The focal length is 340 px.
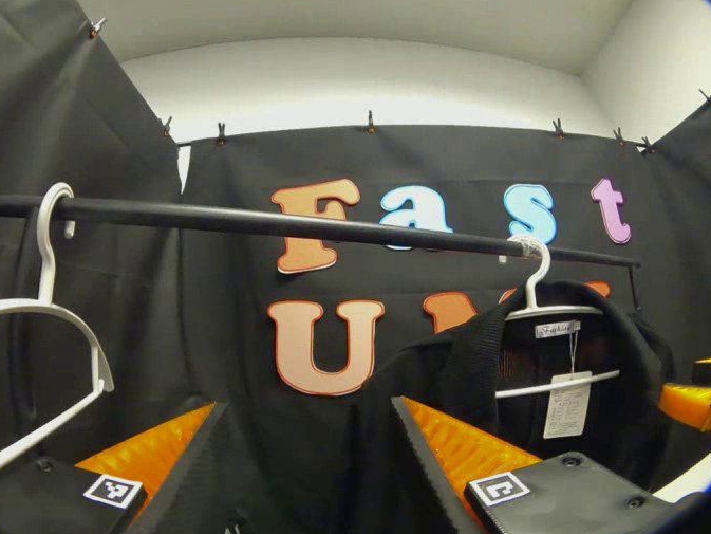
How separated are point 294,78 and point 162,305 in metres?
1.709

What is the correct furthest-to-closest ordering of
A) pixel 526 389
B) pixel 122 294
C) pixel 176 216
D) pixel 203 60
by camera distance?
pixel 203 60, pixel 122 294, pixel 526 389, pixel 176 216

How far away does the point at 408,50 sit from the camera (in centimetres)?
182.2

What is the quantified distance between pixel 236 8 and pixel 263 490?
296.1 cm

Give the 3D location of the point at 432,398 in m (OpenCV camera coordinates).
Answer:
(0.089, 0.164, 0.343)

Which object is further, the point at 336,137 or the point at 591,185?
the point at 336,137

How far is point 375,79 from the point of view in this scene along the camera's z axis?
1718 millimetres

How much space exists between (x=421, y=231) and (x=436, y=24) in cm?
254.4

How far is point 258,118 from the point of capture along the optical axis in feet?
3.995

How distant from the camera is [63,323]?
0.455 m

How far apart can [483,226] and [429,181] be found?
0.249 metres

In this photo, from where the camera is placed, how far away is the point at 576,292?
1.069ft

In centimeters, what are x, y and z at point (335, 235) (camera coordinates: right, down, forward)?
(-1.5, -2.7, 25.4)

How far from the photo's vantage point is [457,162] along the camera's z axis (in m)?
1.082

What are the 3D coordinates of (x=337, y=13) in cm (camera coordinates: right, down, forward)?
(-4.0, -202.0, 174.8)

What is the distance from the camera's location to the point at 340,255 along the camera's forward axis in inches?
38.63

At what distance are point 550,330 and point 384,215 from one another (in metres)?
0.752

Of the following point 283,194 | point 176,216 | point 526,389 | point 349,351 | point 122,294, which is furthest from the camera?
point 283,194

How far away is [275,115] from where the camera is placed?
1228mm

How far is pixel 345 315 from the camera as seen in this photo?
0.922m

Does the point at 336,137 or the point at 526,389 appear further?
the point at 336,137

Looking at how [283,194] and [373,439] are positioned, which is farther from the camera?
[283,194]

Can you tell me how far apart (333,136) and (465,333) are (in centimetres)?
106.0
